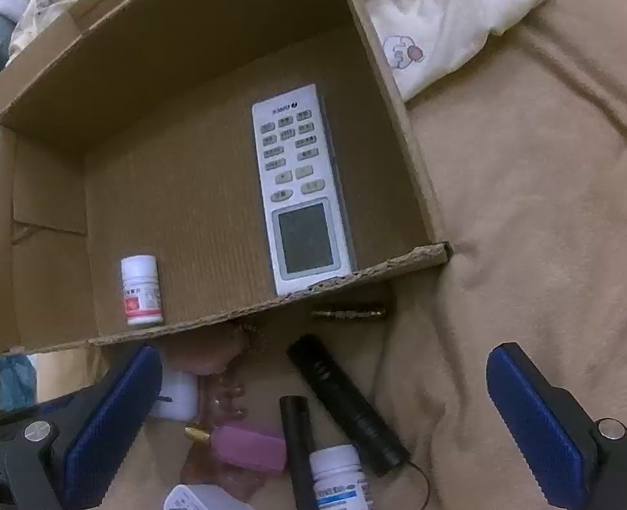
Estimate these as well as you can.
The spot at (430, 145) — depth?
21.9 cm.
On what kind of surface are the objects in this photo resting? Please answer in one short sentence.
The objects are resting on a soft, tan fabric that resembles a blanket.
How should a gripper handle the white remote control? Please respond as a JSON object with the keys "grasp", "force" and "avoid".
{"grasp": "hold it across its narrow width by the side edges", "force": "gentle but firm", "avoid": "pressing on the buttons or the screen"}
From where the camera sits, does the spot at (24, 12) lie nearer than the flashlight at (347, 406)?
Nope.
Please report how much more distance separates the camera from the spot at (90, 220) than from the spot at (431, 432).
14.0 cm.
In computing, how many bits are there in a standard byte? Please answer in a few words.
Eight bits
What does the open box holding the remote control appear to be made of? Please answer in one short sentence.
The box appears to be made of brown corrugated cardboard.
